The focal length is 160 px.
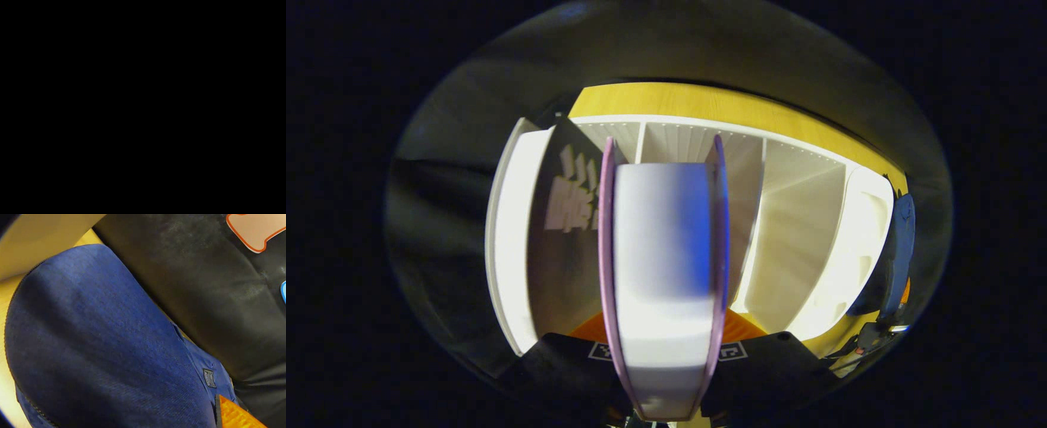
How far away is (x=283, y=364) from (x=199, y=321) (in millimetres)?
386

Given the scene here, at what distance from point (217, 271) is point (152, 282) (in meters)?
0.190

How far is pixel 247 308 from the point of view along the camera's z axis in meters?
0.383

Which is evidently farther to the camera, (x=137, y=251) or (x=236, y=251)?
(x=137, y=251)

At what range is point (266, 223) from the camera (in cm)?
25.9

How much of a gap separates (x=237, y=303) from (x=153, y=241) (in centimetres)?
32.2

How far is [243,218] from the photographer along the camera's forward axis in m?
0.283

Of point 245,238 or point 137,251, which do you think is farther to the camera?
point 137,251

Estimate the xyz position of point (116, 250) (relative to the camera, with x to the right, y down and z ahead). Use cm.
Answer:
(-11.2, -25.2, 47.8)

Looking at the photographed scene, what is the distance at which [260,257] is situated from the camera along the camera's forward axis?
31.6cm

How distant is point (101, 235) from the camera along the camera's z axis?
1.605ft

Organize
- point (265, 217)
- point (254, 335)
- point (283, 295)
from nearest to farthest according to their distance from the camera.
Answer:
point (265, 217), point (283, 295), point (254, 335)

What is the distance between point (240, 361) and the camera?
1.504 ft

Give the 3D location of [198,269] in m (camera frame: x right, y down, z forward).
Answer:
(0.141, -0.161, 0.398)

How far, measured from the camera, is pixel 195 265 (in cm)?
39.7

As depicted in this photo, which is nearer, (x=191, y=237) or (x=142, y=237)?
(x=191, y=237)

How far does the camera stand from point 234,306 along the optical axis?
39.8 cm

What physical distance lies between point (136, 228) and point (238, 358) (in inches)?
23.38

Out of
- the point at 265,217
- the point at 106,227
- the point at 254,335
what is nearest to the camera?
the point at 265,217

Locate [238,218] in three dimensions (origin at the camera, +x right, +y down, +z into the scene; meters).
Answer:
(0.206, -0.322, 0.289)

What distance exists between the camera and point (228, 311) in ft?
1.340

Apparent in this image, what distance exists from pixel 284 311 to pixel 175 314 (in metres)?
0.343

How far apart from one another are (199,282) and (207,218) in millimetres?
214
